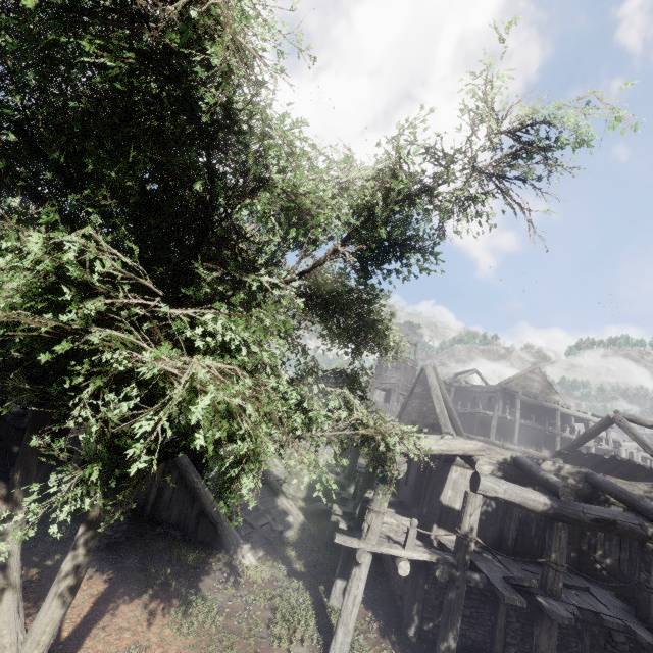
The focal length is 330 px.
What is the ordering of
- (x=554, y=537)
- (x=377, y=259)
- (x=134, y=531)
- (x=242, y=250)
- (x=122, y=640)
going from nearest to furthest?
(x=242, y=250) < (x=377, y=259) < (x=122, y=640) < (x=554, y=537) < (x=134, y=531)

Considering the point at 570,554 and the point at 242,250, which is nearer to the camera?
the point at 242,250

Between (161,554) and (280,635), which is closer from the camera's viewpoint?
(280,635)

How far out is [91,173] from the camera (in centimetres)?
421

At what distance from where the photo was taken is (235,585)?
10211mm

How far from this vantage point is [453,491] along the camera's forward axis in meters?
10.7

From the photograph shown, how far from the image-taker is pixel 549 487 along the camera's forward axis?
9023 millimetres

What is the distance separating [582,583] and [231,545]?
11.0 meters

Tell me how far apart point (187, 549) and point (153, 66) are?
506 inches

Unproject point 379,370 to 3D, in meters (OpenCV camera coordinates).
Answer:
(6.16, 5.20, 38.28)

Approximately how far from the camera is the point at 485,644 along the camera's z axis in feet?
31.2

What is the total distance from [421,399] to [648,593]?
28.9ft

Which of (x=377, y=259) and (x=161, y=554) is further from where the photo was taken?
(x=161, y=554)

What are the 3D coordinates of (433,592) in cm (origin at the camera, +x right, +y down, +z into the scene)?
(320, 799, 981)

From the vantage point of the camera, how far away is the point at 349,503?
11.7 meters

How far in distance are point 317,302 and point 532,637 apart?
38.8 feet

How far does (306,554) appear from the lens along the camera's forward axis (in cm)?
1312

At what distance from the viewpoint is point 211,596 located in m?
9.53

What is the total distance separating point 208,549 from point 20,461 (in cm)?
935

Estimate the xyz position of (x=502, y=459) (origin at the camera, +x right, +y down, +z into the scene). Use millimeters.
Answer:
(5896, 4460, 10938)

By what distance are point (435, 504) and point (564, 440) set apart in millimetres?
29384

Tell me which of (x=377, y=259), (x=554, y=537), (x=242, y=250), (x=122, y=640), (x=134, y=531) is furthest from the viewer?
(x=134, y=531)

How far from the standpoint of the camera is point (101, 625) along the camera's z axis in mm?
7703
